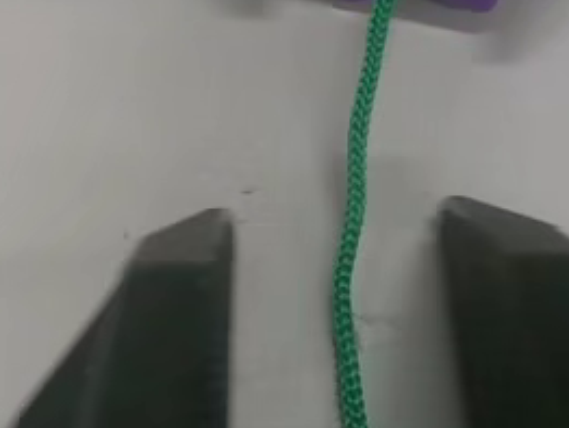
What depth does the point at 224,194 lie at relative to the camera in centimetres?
10.4

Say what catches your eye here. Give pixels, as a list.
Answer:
- green lace (346,290)

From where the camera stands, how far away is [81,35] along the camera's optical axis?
0.114 m

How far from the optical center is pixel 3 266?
0.100 meters

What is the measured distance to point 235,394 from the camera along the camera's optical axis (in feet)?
0.309

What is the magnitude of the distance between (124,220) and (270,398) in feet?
0.090

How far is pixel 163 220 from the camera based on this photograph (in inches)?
4.04

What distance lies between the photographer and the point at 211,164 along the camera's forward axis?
4.18 inches

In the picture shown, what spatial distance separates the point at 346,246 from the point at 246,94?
25mm

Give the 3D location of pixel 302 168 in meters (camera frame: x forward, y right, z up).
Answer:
(0.106, 0.002, 0.006)

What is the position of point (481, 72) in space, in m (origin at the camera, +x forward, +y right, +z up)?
(0.113, 0.026, 0.019)

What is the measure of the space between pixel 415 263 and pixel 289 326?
0.054 ft

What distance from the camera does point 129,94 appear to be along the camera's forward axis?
0.110 m

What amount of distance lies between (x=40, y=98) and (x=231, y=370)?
4.4 cm

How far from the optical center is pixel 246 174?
106 millimetres
